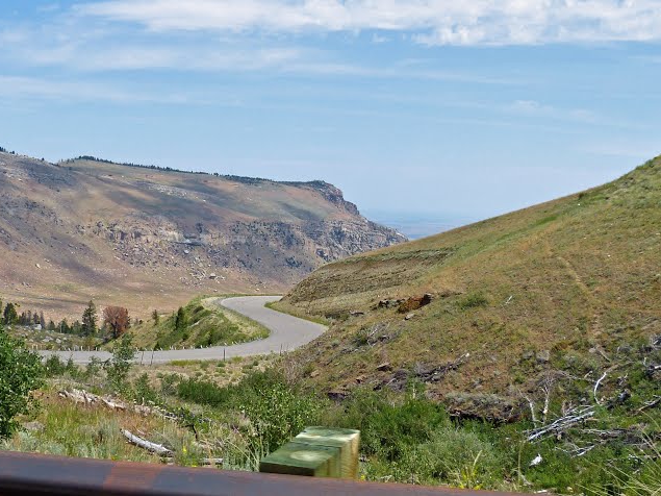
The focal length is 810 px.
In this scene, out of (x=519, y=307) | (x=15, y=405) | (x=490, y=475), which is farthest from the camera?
(x=519, y=307)

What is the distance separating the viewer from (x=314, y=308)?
6420cm

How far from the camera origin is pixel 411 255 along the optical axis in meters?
67.1

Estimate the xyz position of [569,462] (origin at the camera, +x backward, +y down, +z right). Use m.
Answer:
(-14.11, 3.69, 4.13)

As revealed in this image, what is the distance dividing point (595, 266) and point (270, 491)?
27.2 meters

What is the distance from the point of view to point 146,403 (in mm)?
14211

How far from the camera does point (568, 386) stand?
18.7 metres

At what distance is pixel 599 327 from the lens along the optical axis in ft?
71.4

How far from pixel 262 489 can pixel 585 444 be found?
14231mm

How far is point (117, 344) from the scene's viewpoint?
26644 millimetres

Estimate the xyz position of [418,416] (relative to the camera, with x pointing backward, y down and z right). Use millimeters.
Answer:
(-16330, 3389, 1777)

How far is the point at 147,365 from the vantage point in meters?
34.7

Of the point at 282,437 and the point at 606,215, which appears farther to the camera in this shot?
the point at 606,215

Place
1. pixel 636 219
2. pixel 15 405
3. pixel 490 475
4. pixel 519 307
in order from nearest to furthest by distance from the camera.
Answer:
pixel 15 405 → pixel 490 475 → pixel 519 307 → pixel 636 219

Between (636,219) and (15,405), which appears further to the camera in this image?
(636,219)

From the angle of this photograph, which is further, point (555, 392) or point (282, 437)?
point (555, 392)

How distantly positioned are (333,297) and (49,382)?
169 ft

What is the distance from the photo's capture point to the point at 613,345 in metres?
20.2

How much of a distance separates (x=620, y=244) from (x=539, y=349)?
1002 cm

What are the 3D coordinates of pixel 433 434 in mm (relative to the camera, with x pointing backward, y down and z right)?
(-14157, 3245, 1793)

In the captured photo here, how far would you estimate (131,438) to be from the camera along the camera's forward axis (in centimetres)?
838

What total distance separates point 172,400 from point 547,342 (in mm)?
10024

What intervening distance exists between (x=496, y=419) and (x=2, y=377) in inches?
490
